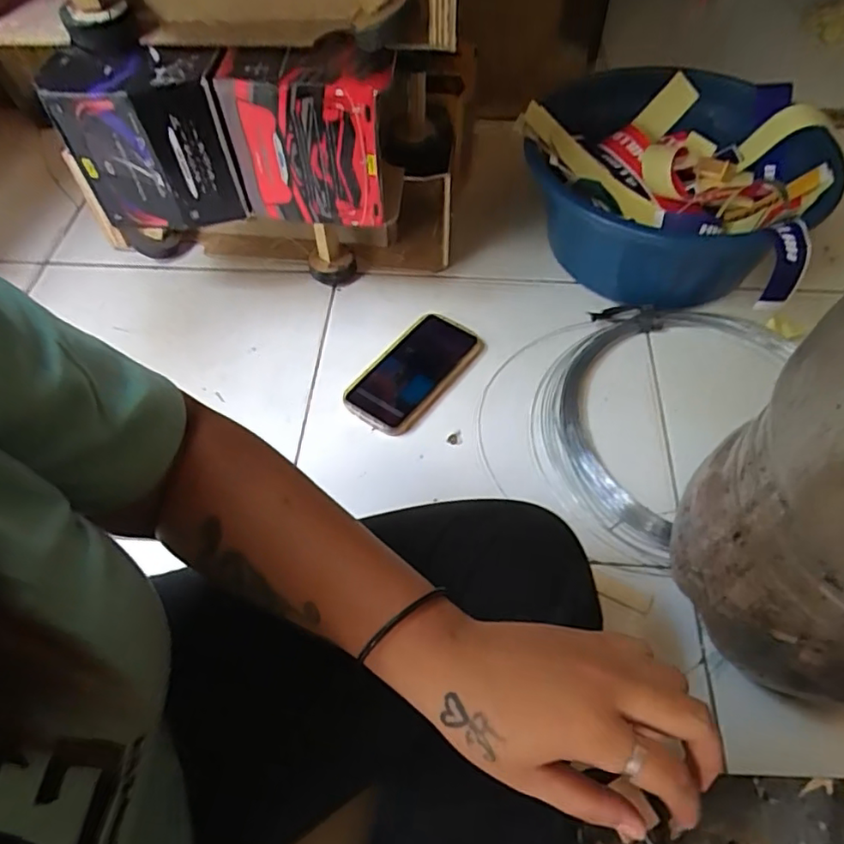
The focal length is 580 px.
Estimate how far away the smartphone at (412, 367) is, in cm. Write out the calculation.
Edges: (364, 422), (461, 325)
Actual size across the line of sight ≈ 16.0 cm
Apparent size = √((461 - 364)² + (422 - 325)²) = 137 px
Distance from the camera = focal length · actual size / apparent size = 580 · 16.0 / 137 = 67.7 cm
